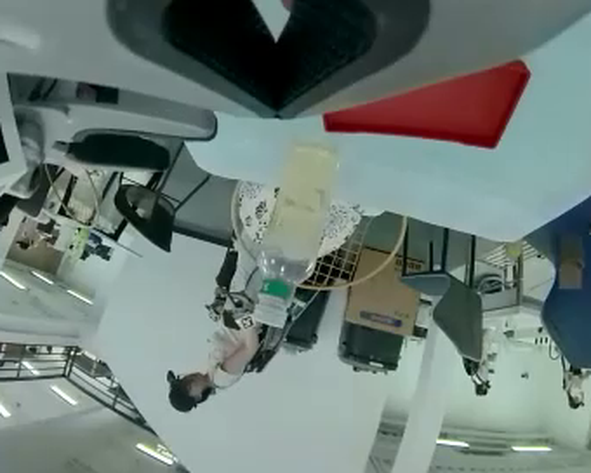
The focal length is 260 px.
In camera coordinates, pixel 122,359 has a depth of 2.9 m.
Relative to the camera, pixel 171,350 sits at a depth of 2.9 m.
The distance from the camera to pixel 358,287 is 2.2 m.
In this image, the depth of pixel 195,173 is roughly 2.0 m.
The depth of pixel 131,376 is 2.8 m.
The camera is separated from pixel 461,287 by 1.3 m.
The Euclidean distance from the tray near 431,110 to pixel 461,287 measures 1.3 m.
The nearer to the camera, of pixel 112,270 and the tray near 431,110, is the tray near 431,110.
